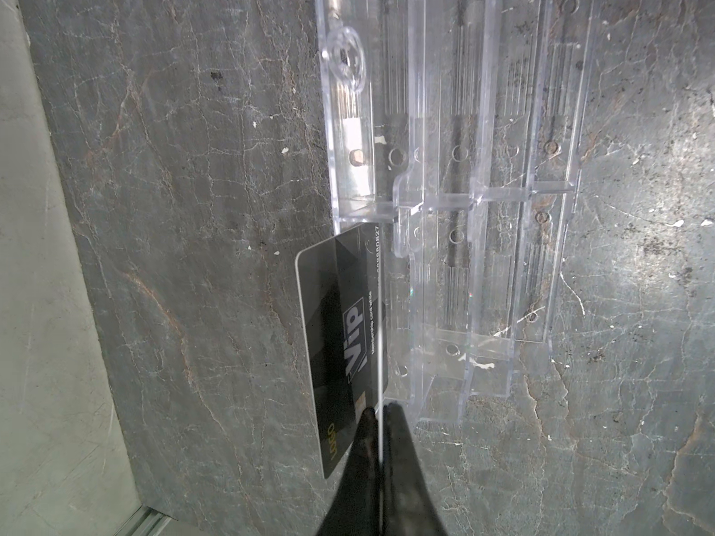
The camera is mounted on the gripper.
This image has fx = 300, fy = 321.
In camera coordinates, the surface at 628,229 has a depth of 16 cm.
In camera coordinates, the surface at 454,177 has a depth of 18 cm.
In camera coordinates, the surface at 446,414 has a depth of 24 cm.
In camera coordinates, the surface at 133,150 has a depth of 25 cm.
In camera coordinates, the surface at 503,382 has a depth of 21 cm.
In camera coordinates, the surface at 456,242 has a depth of 19 cm.
